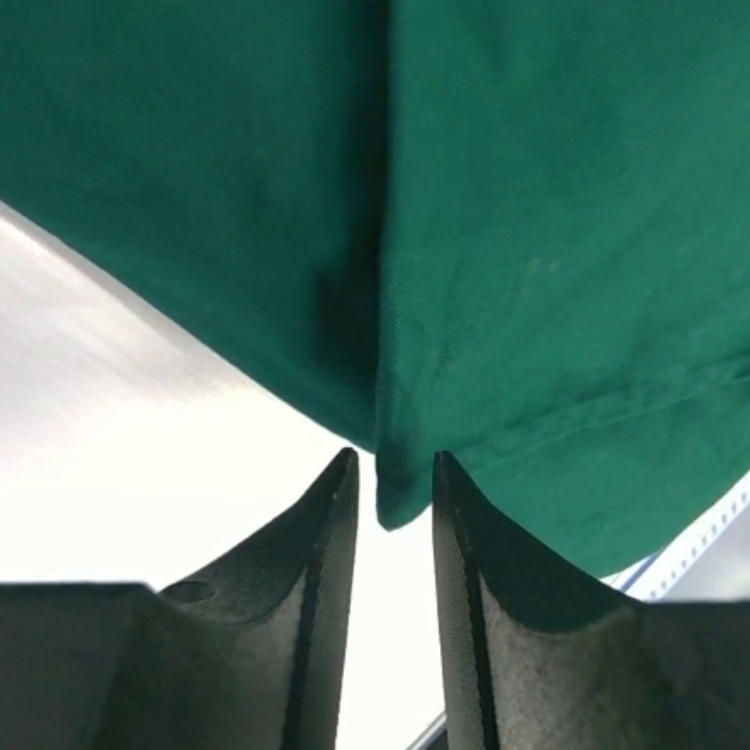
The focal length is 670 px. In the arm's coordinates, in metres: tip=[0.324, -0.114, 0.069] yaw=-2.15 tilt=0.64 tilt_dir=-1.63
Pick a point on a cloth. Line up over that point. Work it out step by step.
Cloth: at (541, 220)
Where the gripper would land: (329, 402)
Gap right in the image: about 0.057 m
Gap up in the image: about 0.040 m
Image right, in the arm's axes = (cos(yaw), sin(yaw)) = (cos(-2.15), sin(-2.15)) = (-0.547, -0.837)
Image up, in the arm's axes = (-sin(yaw), cos(yaw)) = (0.837, -0.547)
Move = gap right * image right + gap up * image up = 0.057 * (-0.547, -0.837) + 0.040 * (0.837, -0.547) = (0.002, -0.070) m
Goal = tip + move = (0.324, -0.114) + (0.002, -0.070) = (0.326, -0.184) m
Distance to move = sqrt(0.002^2 + (-0.070)^2) = 0.070 m
Lined up to begin with (within 0.02 m)? 0.070 >= 0.02, so no
